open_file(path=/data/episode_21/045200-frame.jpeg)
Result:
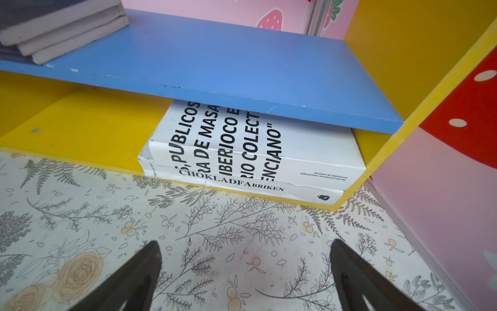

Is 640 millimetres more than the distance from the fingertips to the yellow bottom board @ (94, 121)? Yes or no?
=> yes
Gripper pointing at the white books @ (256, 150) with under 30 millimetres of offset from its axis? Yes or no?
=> yes
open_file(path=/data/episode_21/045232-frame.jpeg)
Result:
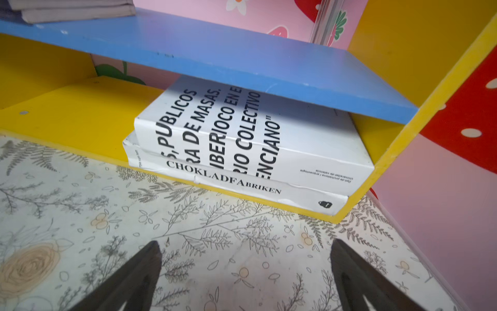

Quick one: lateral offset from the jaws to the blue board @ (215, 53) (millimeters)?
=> 25 left
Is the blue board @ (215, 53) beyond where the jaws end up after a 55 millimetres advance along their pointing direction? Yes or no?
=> yes
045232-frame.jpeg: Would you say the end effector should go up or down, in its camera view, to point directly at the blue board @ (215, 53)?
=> up
